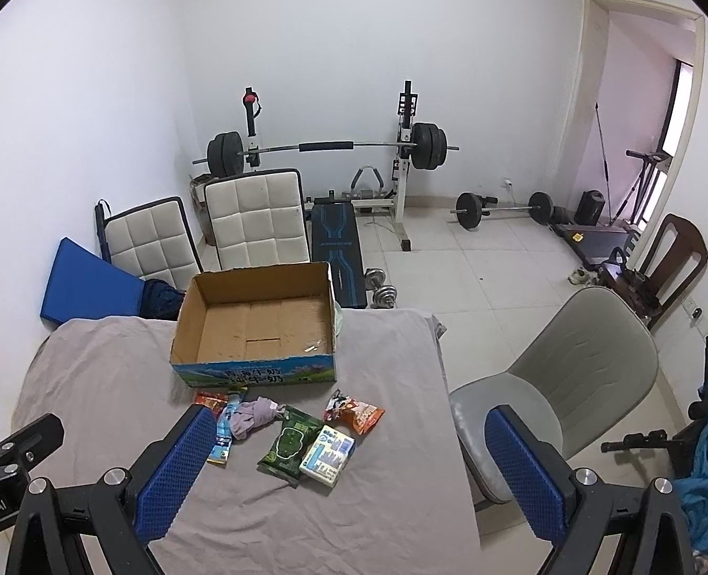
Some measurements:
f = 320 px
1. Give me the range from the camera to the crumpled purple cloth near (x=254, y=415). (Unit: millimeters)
547
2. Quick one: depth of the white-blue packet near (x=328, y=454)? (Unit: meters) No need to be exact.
0.50
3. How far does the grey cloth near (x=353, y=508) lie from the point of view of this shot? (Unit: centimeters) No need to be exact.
43
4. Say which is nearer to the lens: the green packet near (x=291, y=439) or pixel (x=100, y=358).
green packet near (x=291, y=439)
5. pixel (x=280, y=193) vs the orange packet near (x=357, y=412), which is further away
pixel (x=280, y=193)
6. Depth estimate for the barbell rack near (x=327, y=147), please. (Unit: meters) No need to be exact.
1.78
